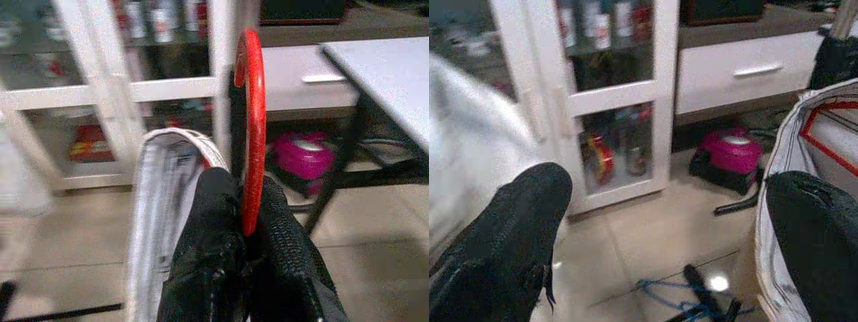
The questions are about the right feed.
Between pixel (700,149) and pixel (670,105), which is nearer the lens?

That's pixel (670,105).

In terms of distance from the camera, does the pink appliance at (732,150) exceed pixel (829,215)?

yes

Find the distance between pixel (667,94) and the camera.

Its depth is about 88.8 cm.

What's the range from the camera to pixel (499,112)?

Its depth is about 27.9 cm.

